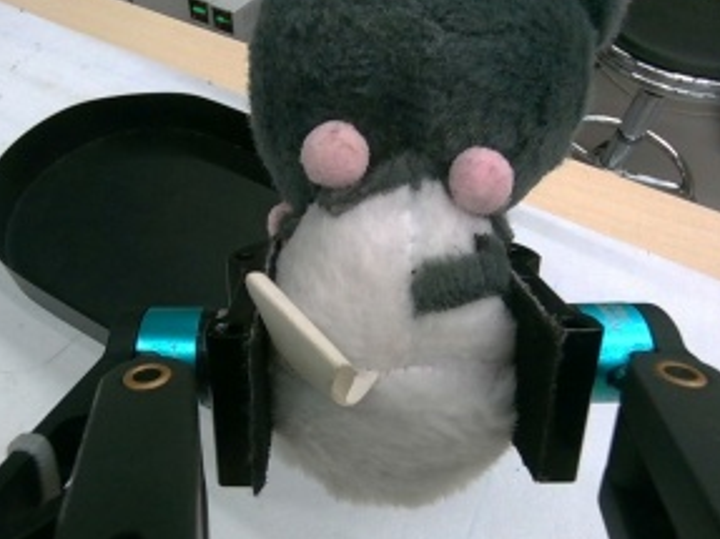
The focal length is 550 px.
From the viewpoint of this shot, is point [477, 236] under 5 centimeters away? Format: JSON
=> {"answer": false}
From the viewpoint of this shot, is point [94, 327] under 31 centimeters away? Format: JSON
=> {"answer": true}
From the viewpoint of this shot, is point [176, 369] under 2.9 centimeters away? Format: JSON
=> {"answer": false}
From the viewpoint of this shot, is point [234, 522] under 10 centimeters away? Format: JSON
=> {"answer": false}
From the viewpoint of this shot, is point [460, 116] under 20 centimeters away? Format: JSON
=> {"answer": true}
